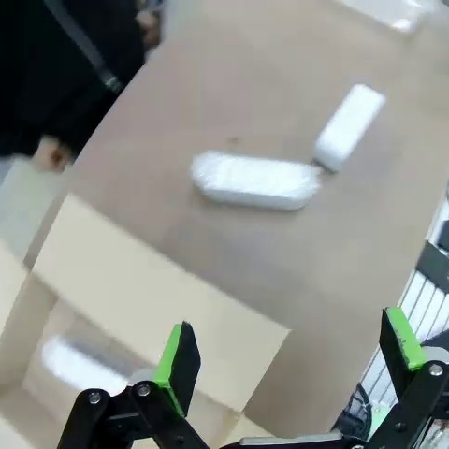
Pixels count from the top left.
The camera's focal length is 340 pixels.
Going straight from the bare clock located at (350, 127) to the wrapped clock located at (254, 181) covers 16.4 cm.
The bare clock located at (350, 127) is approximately 5.1 cm in width.
